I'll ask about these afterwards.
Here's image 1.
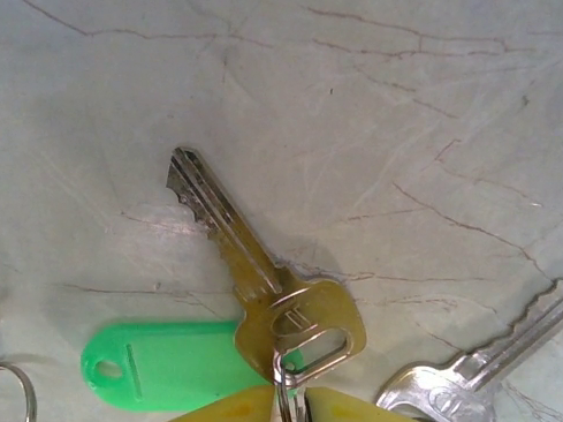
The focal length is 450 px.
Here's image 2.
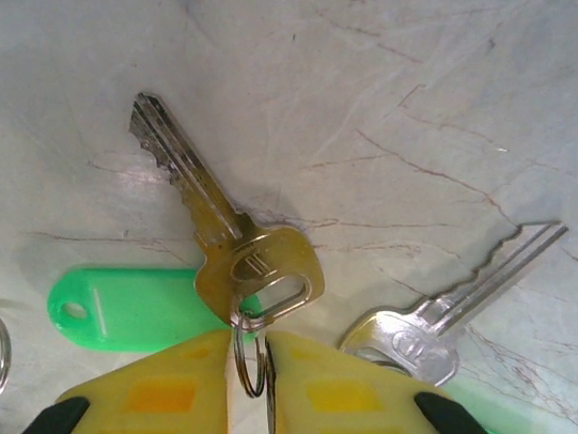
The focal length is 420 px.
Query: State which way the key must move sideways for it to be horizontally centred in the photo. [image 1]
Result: left
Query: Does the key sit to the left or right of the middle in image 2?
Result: right
